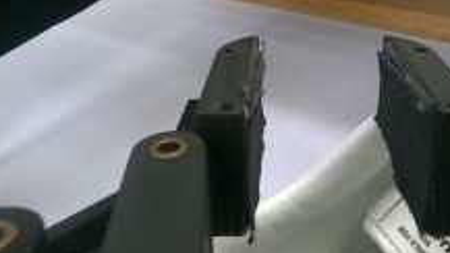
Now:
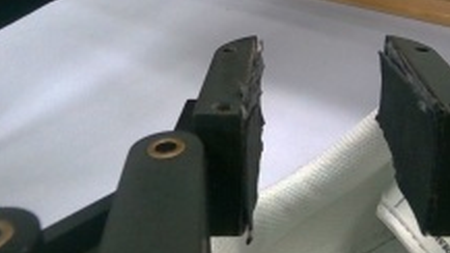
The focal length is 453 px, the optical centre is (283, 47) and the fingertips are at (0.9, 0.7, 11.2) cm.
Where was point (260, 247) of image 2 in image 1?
out of view
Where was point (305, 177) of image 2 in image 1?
[302, 186]
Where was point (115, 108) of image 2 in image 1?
[115, 126]
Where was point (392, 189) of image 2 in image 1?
[379, 202]
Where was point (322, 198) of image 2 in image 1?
[311, 212]
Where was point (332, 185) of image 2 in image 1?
[326, 195]
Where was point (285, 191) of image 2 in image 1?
[279, 203]
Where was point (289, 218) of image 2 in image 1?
[277, 235]
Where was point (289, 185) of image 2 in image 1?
[285, 195]
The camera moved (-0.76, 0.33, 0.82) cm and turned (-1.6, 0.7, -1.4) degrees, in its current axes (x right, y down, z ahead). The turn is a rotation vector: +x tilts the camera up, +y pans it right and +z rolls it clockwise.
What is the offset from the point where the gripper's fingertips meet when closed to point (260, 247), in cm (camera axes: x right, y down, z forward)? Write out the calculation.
Match in image 1: out of view, so can't triangulate
Depth ~ 15.9 cm
Right of the camera = (x - centre x) * depth / focal length = (260 - 283) * 15.9 / 453 = -0.8 cm
Down from the camera = (y - centre y) * depth / focal length = (247 - 47) * 15.9 / 453 = 7.0 cm
Offset = (right, down, depth) - fingertips = (-0.8, 7.0, 15.9) - (0.9, 0.7, 11.2) = (-1.7, 6.3, 4.7) cm
Is that point where the fingertips would close? no
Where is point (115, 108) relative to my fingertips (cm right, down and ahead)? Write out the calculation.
Match in image 1: (115, 126)
Lens distortion: small
With the camera's turn undone = (115, 126) rotated by (1.6, -0.7, 1.4) degrees = (108, 109)
Shift in x = 108 - 115 = -7 px, too small to triangulate
Depth ~ 33.9 cm
Right of the camera ~ -12.7 cm
Down from the camera ~ 4.7 cm
Offset = (right, down, depth) - fingertips = (-12.7, 4.7, 33.9) - (0.9, 0.7, 11.2) = (-13.6, 4.0, 22.7) cm
Is that point where the fingertips would close? no
